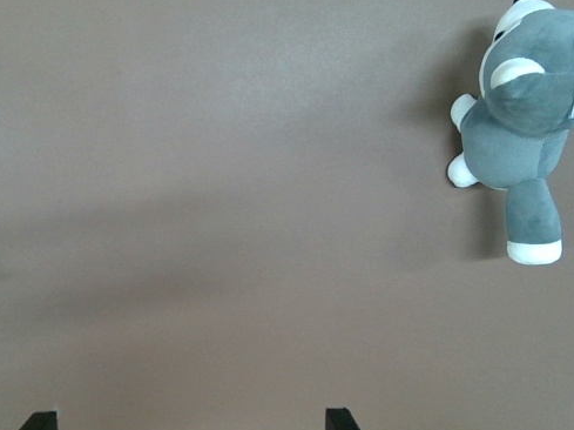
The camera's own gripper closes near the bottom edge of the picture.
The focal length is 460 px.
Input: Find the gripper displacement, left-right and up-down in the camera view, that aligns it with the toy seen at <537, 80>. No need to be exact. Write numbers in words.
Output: thirty centimetres right and eighteen centimetres up
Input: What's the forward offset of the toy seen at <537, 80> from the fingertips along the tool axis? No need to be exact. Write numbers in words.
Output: twenty-six centimetres
